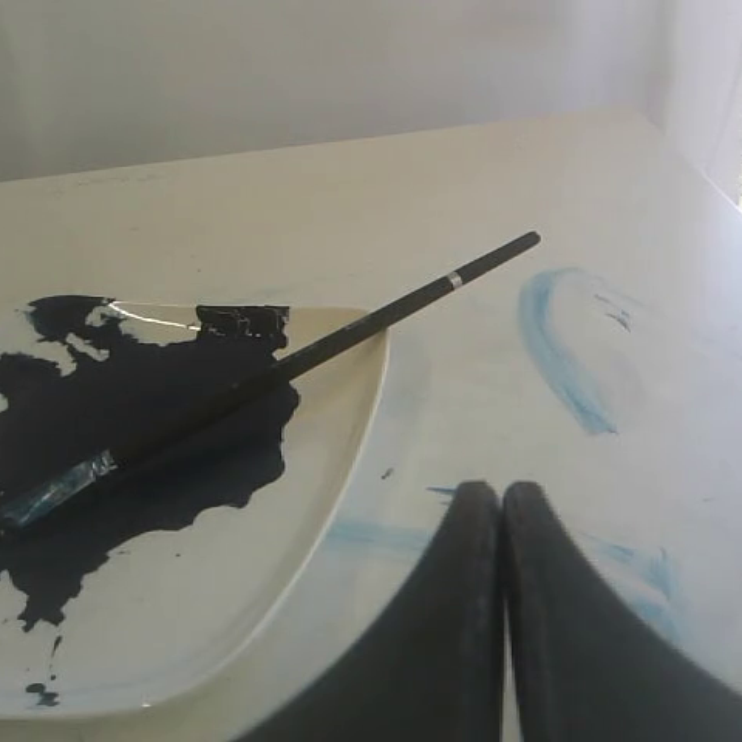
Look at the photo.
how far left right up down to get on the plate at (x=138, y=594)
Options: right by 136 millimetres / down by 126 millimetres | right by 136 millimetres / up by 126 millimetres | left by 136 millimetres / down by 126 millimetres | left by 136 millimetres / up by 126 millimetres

left by 136 millimetres / down by 126 millimetres

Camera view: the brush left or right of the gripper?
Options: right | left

left

